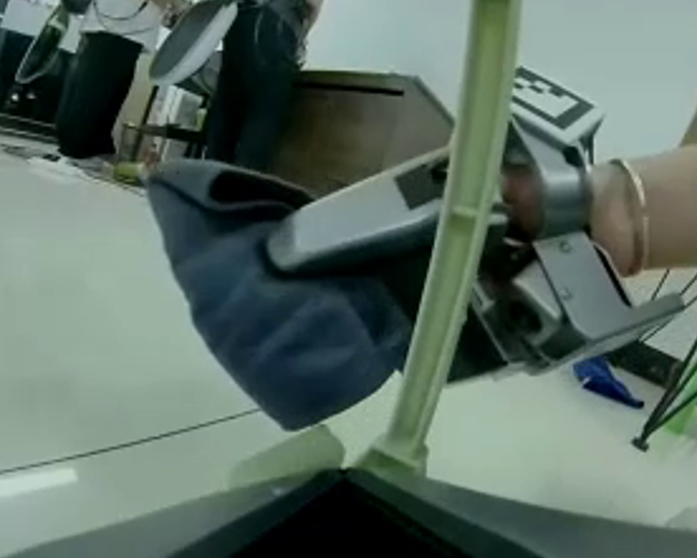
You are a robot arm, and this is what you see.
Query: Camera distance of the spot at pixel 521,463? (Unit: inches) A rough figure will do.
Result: 16
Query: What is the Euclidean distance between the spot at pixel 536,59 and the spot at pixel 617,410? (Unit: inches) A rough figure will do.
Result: 59
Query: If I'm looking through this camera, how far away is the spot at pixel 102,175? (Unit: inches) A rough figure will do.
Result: 61
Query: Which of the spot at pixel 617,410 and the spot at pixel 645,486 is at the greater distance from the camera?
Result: spot at pixel 617,410
